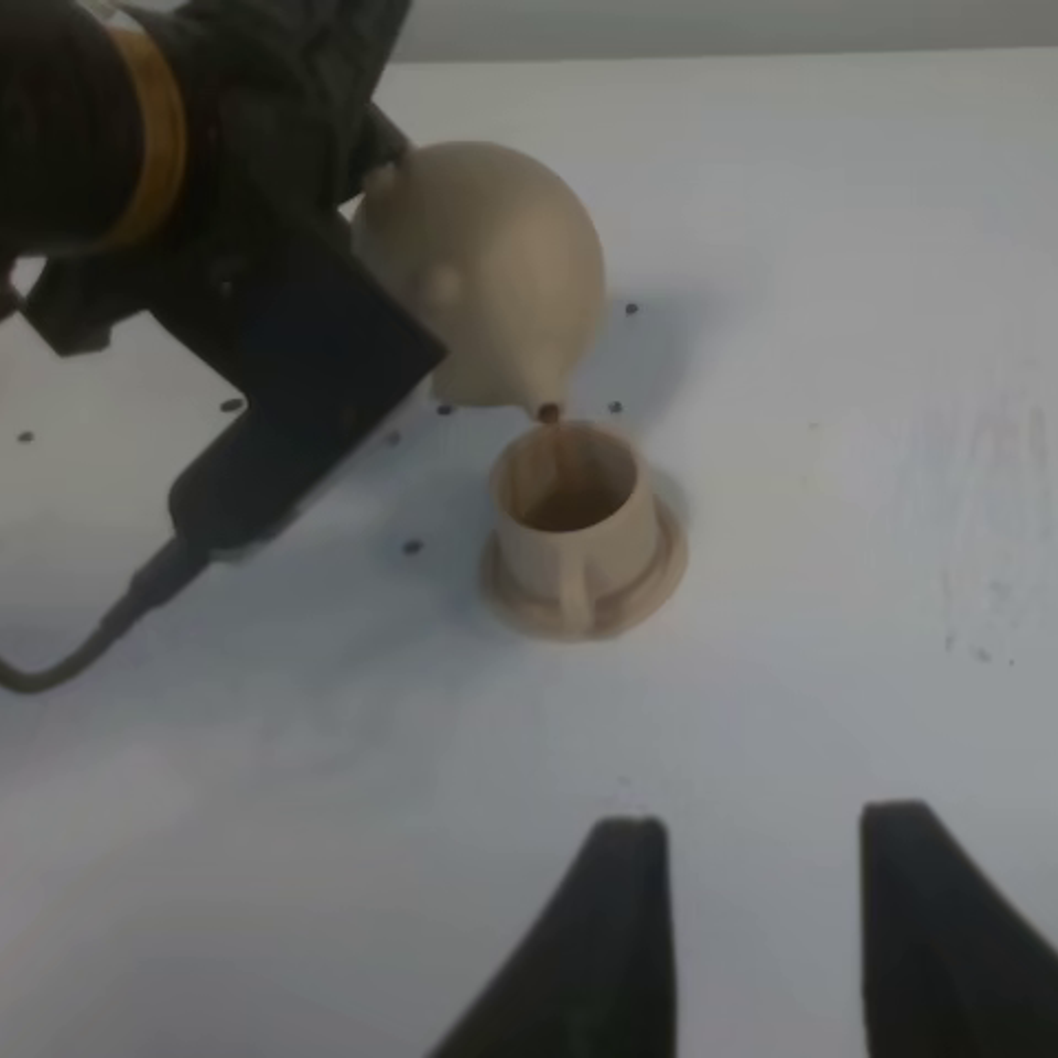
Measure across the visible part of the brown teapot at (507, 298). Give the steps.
Actual span ≈ 7.7 cm
Edges: (425, 149), (563, 400)
Span in pixels = sqrt((563 - 425)^2 + (400 - 149)^2) = 286 px
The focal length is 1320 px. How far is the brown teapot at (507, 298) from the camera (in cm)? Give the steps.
Distance = focal length * actual span / span in pixels = 1320 * 7.7 / 286 = 35.5 cm
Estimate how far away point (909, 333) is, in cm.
54.5
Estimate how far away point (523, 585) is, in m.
0.443
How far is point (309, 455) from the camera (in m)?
0.299
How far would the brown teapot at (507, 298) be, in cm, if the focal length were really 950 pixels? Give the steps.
Distance = focal length * actual span / span in pixels = 950 * 7.7 / 286 = 25.6 cm
